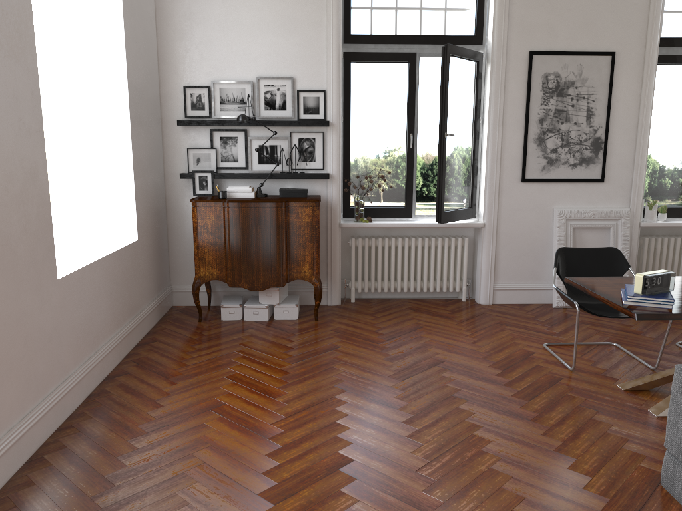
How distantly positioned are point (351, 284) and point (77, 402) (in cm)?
332

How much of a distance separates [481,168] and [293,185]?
2063 mm

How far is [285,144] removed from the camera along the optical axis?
6080 millimetres

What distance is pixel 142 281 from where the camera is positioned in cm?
538

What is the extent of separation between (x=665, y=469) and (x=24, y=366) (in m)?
3.40

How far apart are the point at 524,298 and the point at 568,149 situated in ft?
5.43

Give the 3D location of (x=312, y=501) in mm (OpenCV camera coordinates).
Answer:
(-137, 1127, 2853)

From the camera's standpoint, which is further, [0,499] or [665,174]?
[665,174]

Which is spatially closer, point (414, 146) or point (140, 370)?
point (140, 370)

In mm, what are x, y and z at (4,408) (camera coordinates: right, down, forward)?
(-1720, 715, 3016)

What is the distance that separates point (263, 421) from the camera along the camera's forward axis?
369cm

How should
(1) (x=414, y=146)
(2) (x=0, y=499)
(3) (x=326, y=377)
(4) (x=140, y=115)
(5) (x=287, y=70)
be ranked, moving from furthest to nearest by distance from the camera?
(1) (x=414, y=146) > (5) (x=287, y=70) > (4) (x=140, y=115) > (3) (x=326, y=377) > (2) (x=0, y=499)

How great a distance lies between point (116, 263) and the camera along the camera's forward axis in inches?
184

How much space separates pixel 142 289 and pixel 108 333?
0.93m

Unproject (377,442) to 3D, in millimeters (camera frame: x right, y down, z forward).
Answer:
(211, 1011, 3432)

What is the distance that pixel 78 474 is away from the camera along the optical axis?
3.09 metres

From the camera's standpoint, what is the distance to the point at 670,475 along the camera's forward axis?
115 inches

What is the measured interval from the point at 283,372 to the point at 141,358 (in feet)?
3.99

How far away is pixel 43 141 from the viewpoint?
136 inches

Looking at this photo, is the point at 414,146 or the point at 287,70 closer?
the point at 287,70

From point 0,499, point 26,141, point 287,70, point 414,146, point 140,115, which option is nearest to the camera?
point 0,499

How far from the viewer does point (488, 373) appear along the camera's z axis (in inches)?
177

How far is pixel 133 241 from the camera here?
513cm
